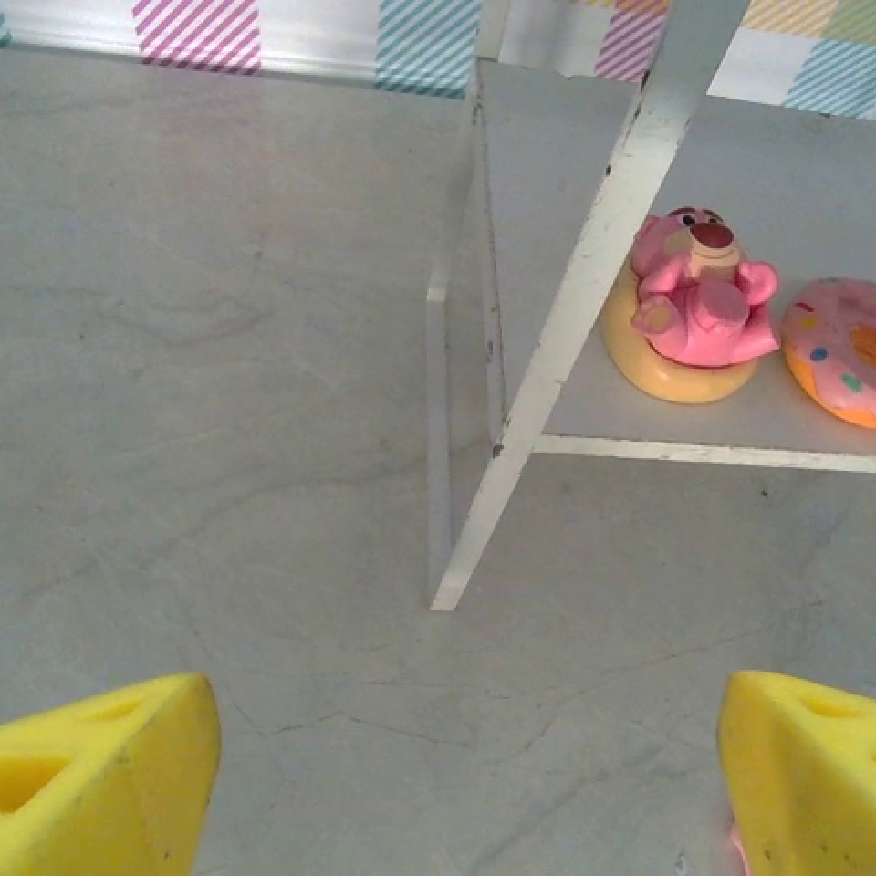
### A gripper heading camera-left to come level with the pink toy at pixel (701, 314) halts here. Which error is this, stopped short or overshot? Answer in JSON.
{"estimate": "overshot"}

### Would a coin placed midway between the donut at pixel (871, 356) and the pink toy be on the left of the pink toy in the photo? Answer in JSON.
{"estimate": "no"}

